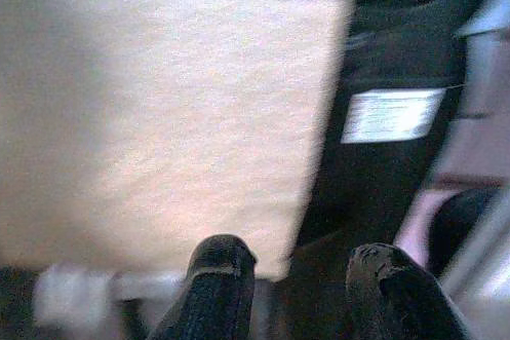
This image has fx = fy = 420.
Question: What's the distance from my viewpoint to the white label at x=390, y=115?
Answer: 31.0 cm

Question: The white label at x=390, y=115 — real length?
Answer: 7.0 cm

